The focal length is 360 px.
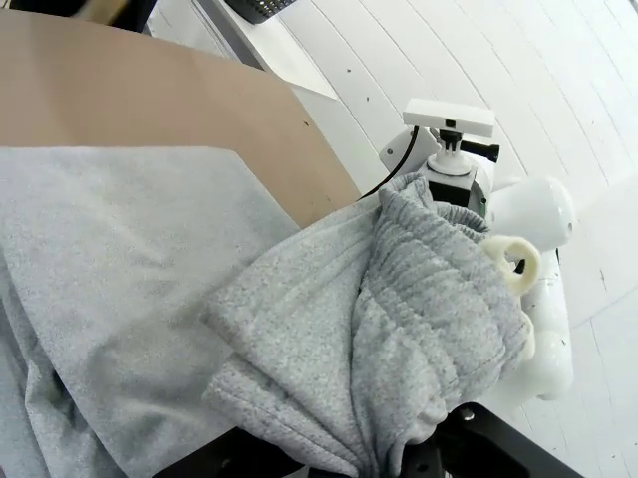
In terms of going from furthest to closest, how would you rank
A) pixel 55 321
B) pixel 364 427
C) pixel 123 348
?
pixel 123 348 → pixel 55 321 → pixel 364 427

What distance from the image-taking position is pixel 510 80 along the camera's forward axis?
1.454 metres

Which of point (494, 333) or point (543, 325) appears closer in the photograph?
point (494, 333)

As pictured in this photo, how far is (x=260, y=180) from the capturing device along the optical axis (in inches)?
17.02

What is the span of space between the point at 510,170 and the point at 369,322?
182.6cm

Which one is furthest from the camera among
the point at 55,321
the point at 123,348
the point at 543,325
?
the point at 543,325

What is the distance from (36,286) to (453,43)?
1831 mm

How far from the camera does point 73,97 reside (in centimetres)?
23.4

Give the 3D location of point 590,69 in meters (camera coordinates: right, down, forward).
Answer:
(1.391, -0.891, 1.298)

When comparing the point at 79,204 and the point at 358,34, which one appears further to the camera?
the point at 358,34

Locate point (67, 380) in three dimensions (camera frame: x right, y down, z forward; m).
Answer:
(-0.129, 0.071, 0.144)

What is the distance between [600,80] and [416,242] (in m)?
2.043

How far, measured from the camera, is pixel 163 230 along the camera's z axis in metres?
0.261

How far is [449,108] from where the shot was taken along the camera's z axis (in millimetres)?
278

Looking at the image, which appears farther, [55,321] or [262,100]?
[262,100]

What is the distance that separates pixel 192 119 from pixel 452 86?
5.020 ft

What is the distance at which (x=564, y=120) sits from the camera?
1.436m

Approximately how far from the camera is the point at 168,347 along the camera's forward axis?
21.2 cm

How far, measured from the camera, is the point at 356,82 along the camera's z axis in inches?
64.21

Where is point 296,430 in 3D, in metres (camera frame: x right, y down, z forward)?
(-0.005, 0.044, 0.077)

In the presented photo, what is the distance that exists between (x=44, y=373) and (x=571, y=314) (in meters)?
2.263

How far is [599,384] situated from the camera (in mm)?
1681

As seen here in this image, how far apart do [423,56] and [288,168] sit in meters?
1.384
